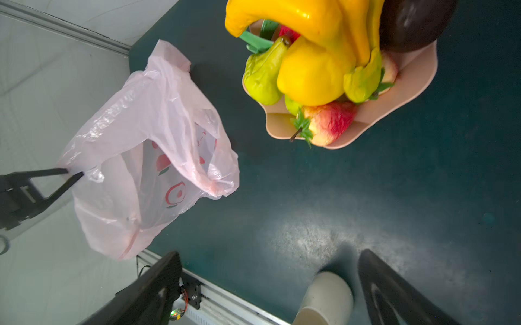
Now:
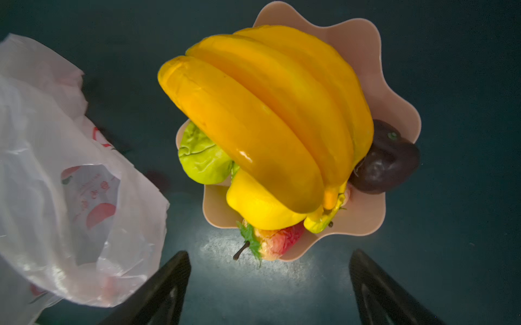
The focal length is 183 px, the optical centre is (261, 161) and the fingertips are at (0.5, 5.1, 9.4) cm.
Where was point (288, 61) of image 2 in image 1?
out of view
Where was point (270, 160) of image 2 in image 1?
out of view
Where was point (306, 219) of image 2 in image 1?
[343, 78]
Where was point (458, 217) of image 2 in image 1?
out of view
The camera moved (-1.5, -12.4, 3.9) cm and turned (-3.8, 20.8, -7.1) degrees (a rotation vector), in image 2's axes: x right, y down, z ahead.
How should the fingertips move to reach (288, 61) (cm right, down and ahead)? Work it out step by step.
In image 1: out of view, so can't triangulate
Estimated depth ~ 10.8 cm
Right of the camera ~ 1.6 cm
Down from the camera ~ -5.5 cm
From the fingertips = (right, down, depth) - fingertips = (1.6, -5.5, 10.8) - (0.5, 5.1, 9.4) = (1.1, -10.6, 1.4) cm
If I closed now, would that point be between the fingertips? no
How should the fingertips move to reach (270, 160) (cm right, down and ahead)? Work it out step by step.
In image 1: out of view, so can't triangulate
Estimated depth ~ 9.2 cm
Right of the camera = (x - centre x) * depth / focal length = (270 - 261) * 9.2 / 183 = 0.5 cm
Down from the camera = (y - centre y) * depth / focal length = (160 - 161) * 9.2 / 183 = -0.1 cm
From the fingertips = (right, down, depth) - fingertips = (0.5, -0.1, 9.2) - (0.5, 5.1, 9.4) = (0.0, -5.2, -0.2) cm
If I closed now, would that point be between the fingertips? no
